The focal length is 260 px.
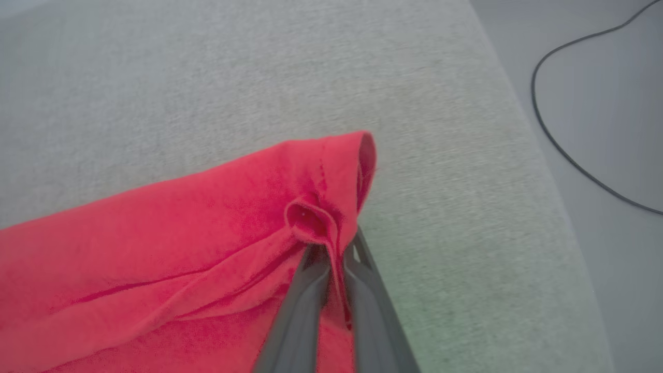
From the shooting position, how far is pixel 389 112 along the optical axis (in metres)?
0.165

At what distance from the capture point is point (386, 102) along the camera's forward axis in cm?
16.7

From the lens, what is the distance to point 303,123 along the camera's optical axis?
0.167 metres

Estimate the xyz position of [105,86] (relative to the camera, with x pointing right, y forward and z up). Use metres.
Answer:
(-0.169, 0.186, 0.074)

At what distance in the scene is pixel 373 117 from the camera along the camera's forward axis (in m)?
0.167

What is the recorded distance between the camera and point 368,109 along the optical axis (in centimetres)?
16.8

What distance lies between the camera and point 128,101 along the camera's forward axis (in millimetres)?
184

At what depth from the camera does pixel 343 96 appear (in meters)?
0.170

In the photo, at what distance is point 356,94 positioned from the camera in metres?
0.170

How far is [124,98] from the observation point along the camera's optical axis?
18.5 centimetres

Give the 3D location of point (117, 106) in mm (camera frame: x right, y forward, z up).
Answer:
(-157, 183, 58)

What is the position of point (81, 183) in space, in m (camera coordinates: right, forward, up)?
(-0.171, 0.169, 0.001)

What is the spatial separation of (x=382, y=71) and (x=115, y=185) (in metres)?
0.192
